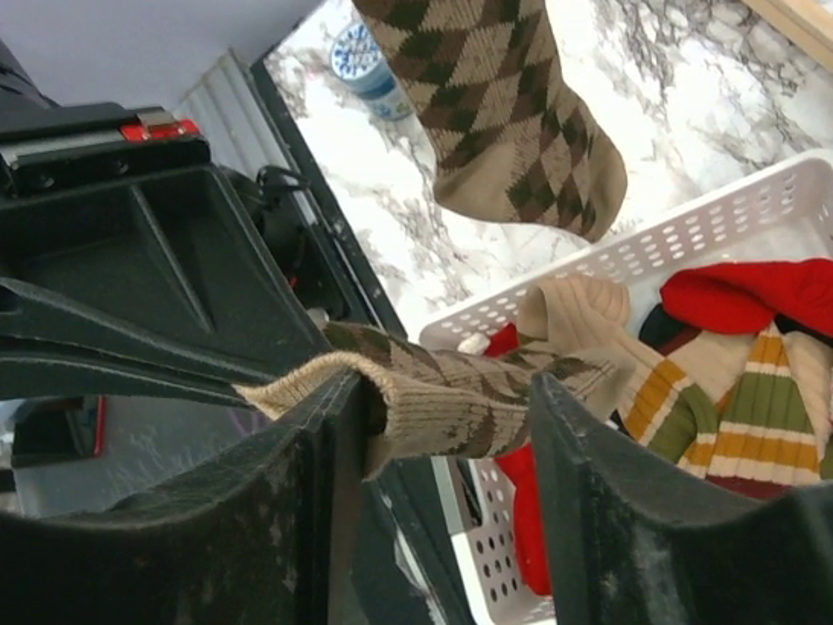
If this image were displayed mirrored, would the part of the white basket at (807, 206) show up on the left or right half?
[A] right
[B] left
[B]
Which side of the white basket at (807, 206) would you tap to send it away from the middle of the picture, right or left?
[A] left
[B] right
[A]
